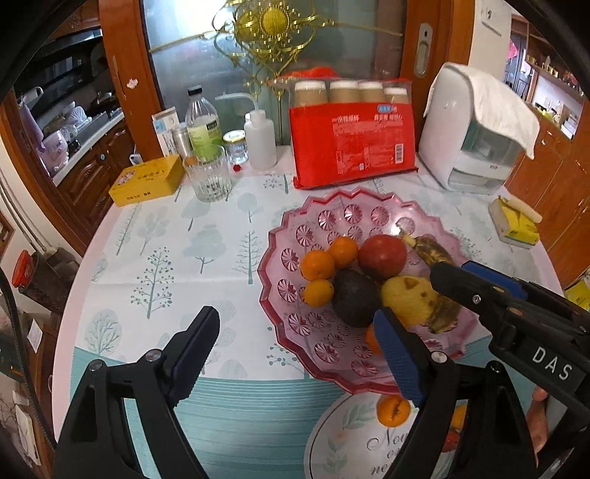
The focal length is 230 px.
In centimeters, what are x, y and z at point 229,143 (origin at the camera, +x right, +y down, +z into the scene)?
(-14.3, -23.7, 45.4)

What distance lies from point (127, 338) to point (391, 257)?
0.392 m

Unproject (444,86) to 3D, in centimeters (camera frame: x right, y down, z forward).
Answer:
(31.9, -34.4, 30.3)

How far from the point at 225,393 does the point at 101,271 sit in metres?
0.338

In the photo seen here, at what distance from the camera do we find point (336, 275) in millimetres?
277

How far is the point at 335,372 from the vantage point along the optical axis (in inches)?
7.21

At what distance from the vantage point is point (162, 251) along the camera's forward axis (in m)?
0.349

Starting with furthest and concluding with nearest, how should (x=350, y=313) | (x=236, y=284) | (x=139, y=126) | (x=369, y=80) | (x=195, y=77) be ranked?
(x=139, y=126) → (x=195, y=77) → (x=369, y=80) → (x=236, y=284) → (x=350, y=313)

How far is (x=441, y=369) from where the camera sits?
62mm

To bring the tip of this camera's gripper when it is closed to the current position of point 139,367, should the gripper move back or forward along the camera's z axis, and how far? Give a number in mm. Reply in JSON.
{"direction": "back", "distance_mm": 69}

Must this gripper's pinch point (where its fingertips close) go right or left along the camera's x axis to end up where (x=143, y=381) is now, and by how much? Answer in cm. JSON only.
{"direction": "left", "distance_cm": 5.1}

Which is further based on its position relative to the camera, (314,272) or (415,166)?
(415,166)

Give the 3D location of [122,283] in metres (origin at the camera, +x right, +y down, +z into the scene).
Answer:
(-0.299, 0.060, 0.310)

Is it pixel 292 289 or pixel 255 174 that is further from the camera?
pixel 255 174

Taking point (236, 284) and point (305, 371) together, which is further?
point (236, 284)

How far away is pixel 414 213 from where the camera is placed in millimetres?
306

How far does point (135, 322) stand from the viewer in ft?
0.894

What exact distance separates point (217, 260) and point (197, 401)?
0.210 meters

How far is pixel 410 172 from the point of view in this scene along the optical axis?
1.540 feet

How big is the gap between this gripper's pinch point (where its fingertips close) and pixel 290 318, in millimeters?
107

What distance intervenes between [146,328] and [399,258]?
365mm

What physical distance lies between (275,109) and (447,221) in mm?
477

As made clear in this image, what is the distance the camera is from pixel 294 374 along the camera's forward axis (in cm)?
24.0

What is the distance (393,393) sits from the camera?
164 millimetres

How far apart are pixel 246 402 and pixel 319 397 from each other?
85mm

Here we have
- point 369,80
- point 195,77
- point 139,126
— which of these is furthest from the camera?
point 139,126

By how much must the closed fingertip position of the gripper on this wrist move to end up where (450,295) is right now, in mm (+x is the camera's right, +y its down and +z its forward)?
(91, -8, -24)
